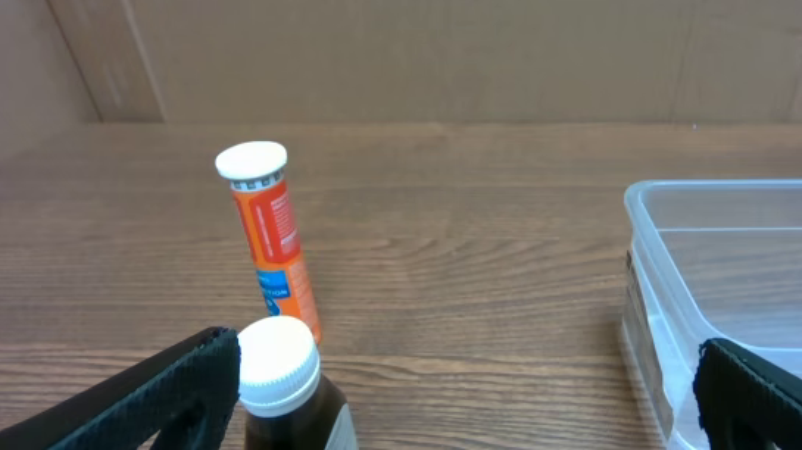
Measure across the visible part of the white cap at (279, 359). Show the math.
Actual size ~ 3.4 cm
Endpoints: (279, 316), (279, 415)
Size in pixels = 415 - 316 = 99 px
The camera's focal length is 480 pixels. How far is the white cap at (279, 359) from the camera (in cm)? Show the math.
Distance from the camera = focal length * actual size / size in pixels = 480 * 3.4 / 99 = 16.5 cm
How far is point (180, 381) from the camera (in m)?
0.076
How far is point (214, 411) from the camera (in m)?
0.087
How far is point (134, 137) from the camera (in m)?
0.602
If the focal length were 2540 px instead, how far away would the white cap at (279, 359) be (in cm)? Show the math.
Distance from the camera = focal length * actual size / size in pixels = 2540 * 3.4 / 99 = 87.2 cm
